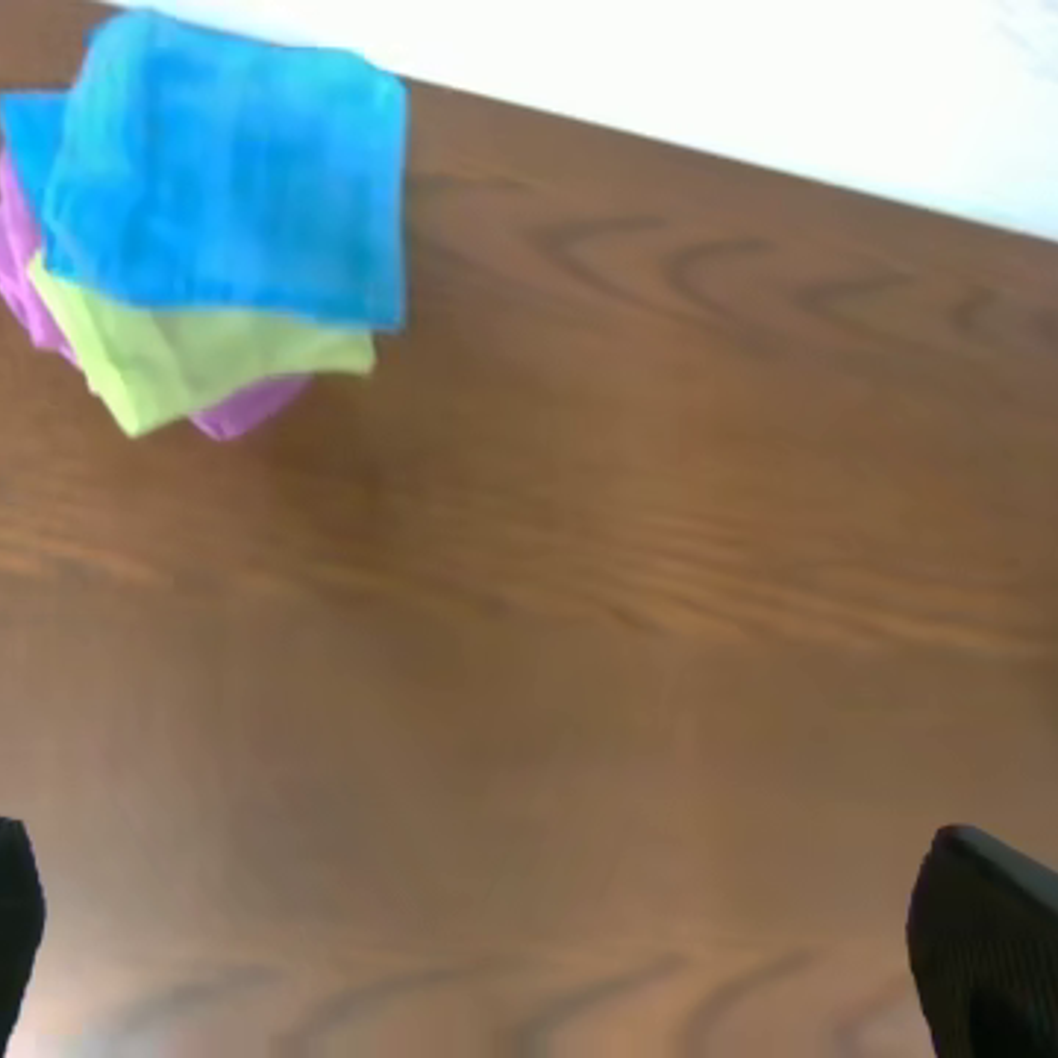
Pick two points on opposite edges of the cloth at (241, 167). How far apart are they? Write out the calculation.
Actual size ~ 17.3 cm
Edge pixels: (8, 145), (400, 182)
Apparent size = sqrt((400 - 8)**2 + (182 - 145)**2) = 394 px
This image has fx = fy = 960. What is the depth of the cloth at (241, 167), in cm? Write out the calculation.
Distance from the camera = focal length * actual size / apparent size = 960 * 17.3 / 394 = 42.2 cm
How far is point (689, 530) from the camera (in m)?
0.592
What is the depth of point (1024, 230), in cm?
78.1
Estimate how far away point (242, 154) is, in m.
0.425
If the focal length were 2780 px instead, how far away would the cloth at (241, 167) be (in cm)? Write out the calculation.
Distance from the camera = focal length * actual size / apparent size = 2780 * 17.3 / 394 = 122.1 cm
